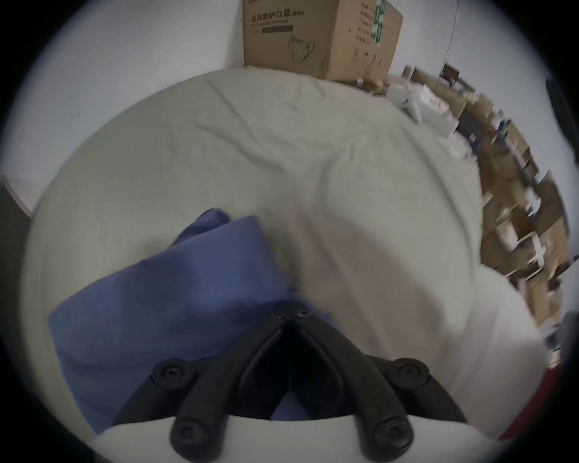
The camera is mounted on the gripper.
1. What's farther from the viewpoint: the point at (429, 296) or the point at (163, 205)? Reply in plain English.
Of the point at (429, 296) and the point at (163, 205), the more distant from the viewpoint is the point at (163, 205).
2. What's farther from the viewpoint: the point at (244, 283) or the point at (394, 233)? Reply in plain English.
Of the point at (244, 283) and the point at (394, 233), the more distant from the viewpoint is the point at (394, 233).
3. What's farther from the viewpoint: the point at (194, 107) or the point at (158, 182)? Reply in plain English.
Of the point at (194, 107) and the point at (158, 182), the more distant from the viewpoint is the point at (194, 107).
